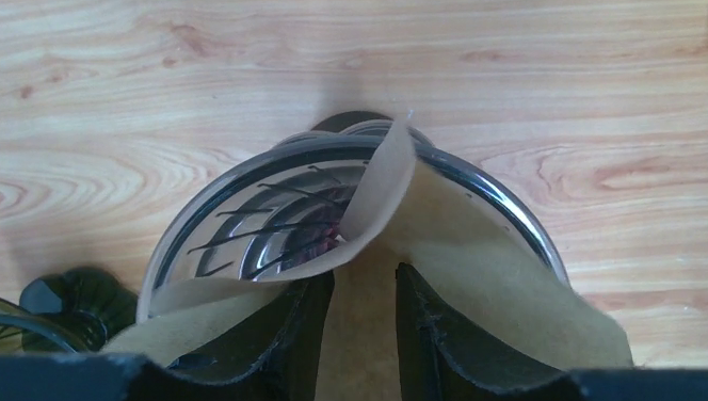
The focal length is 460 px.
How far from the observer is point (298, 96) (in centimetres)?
29.8

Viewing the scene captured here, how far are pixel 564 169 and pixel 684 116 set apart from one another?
8.2cm

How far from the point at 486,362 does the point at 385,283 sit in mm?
71

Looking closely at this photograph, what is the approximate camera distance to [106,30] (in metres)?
0.289

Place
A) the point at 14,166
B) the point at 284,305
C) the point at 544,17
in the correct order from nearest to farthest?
the point at 284,305 < the point at 544,17 < the point at 14,166

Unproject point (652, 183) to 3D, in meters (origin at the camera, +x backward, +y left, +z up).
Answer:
(-0.308, -0.203, 0.011)

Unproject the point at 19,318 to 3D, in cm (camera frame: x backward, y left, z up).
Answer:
(-25.3, 18.4, -6.5)

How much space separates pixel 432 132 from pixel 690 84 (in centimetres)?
16.7

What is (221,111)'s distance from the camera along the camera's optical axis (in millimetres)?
301

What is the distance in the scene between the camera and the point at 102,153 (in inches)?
12.19

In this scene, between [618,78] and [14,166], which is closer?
[618,78]

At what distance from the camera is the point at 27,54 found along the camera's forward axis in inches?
11.56

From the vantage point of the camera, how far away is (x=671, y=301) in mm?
331

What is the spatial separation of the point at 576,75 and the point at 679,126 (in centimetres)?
8.0

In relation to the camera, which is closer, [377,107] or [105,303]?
[377,107]

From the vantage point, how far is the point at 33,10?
11.29 inches

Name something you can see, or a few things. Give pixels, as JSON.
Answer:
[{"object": "dripper", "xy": [223, 228]}, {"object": "filter", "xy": [501, 286]}, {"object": "dark glass vessel", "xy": [63, 303]}]

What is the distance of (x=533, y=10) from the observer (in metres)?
0.281
